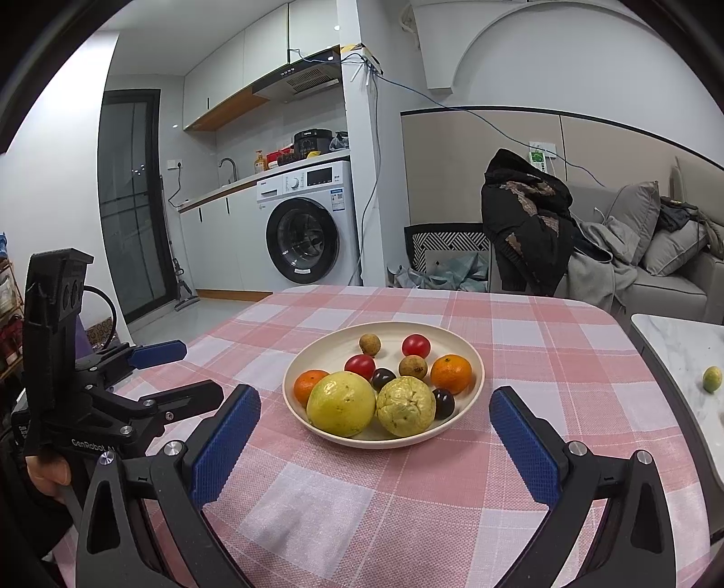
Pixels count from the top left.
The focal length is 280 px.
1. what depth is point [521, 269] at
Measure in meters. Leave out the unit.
0.827
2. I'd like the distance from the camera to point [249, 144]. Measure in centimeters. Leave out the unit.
198.5
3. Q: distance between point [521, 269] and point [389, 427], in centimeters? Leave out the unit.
82.5
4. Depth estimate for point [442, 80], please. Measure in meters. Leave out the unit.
1.243
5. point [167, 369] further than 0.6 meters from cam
no
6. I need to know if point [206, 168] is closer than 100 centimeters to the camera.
no
